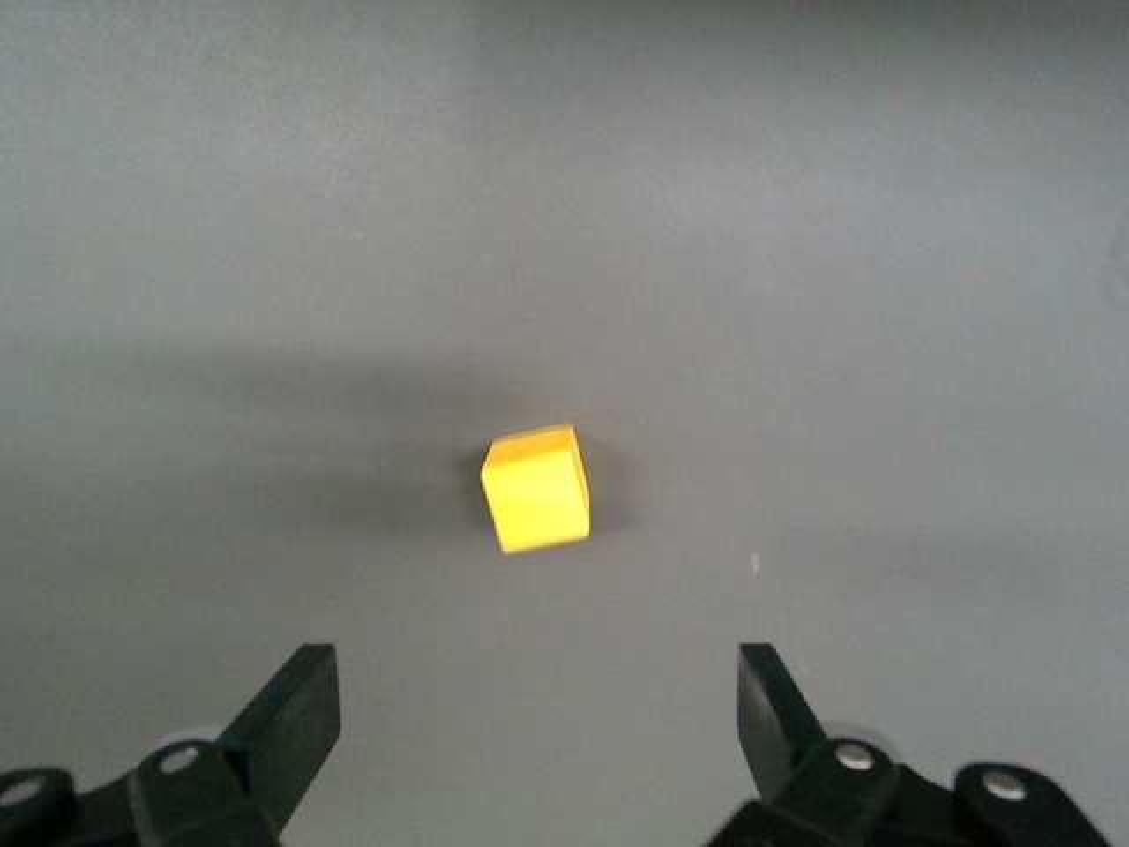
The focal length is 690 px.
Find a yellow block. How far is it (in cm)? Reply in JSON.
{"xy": [535, 484], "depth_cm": 36.2}
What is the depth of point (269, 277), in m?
0.38
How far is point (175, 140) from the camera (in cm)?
36.2
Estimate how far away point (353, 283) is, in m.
0.38
